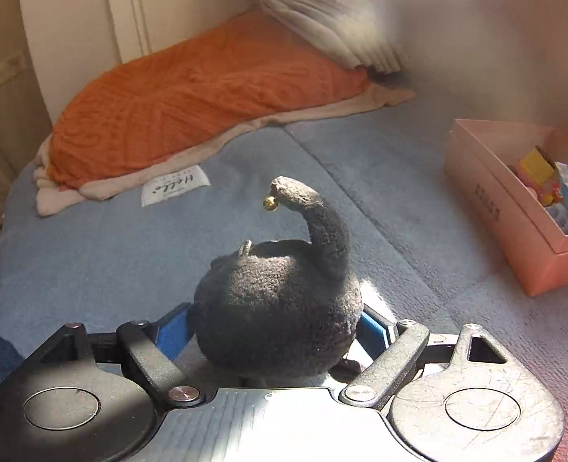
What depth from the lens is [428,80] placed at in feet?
1.694

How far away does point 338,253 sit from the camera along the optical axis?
108 mm

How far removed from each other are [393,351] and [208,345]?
0.073 m

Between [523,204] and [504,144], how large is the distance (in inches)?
6.39

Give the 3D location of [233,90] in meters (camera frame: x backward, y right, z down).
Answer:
(-0.430, -0.077, -0.221)

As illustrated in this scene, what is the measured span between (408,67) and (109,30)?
687mm

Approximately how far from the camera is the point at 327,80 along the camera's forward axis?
1.518 feet

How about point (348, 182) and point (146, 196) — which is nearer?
point (348, 182)

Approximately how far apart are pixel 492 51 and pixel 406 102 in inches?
8.10

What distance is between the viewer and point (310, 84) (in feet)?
1.497

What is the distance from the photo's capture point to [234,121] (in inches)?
17.06

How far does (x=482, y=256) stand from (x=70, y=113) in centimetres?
65.5

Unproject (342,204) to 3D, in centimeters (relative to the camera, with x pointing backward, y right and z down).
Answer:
(-28.8, 5.8, -2.6)

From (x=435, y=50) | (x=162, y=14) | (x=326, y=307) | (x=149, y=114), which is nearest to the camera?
(x=326, y=307)

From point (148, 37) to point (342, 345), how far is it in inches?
30.12

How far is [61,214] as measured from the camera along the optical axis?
0.339m

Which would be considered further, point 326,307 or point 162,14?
point 162,14

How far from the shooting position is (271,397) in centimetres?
6.1

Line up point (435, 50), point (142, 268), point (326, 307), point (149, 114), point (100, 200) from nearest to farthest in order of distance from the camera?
1. point (326, 307)
2. point (142, 268)
3. point (100, 200)
4. point (149, 114)
5. point (435, 50)

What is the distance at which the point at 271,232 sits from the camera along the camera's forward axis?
0.899 feet

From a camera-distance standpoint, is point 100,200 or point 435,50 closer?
point 100,200

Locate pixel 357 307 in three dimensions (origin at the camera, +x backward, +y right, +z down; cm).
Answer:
(-11.2, 2.9, 3.0)

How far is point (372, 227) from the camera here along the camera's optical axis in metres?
0.260
